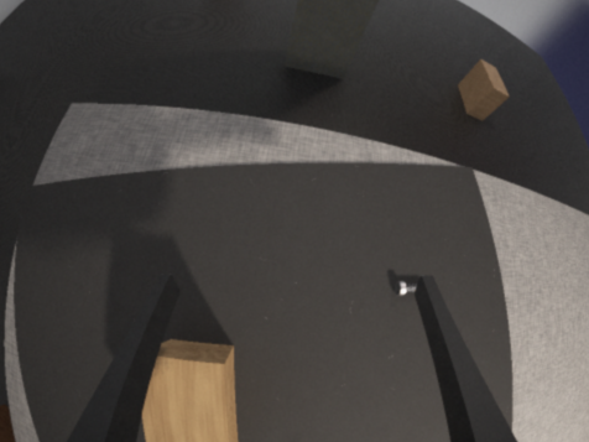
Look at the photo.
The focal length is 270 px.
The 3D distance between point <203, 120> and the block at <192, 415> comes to 22 centimetres.
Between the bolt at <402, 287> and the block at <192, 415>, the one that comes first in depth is the block.
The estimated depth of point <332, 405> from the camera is 17 centimetres.
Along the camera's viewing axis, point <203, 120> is 22 centimetres out.
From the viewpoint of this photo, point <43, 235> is 17 centimetres away.
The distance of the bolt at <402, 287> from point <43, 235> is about 31 centimetres.
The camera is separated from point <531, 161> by 167 centimetres.
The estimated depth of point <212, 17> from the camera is 156 centimetres.
